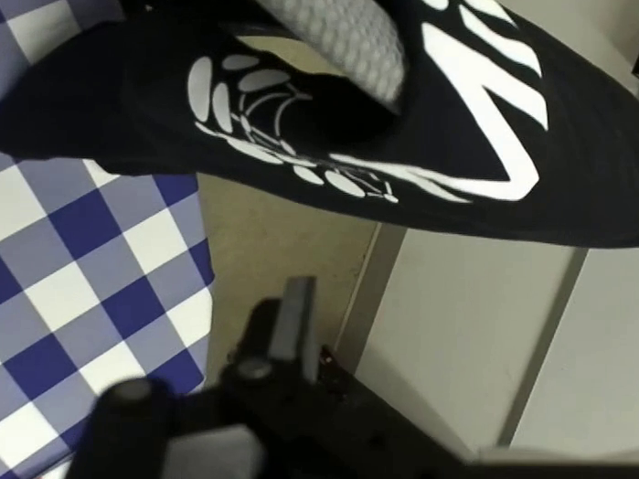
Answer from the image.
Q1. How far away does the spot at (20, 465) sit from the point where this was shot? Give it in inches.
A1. 22.2 inches.

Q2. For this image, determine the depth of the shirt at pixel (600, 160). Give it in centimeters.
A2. 23.0 centimeters.

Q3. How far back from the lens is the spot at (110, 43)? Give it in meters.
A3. 0.390 meters.

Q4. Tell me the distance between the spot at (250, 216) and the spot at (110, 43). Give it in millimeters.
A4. 1030 millimeters.

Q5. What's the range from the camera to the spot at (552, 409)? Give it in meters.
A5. 1.244 meters.

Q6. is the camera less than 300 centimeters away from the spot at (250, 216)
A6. Yep.

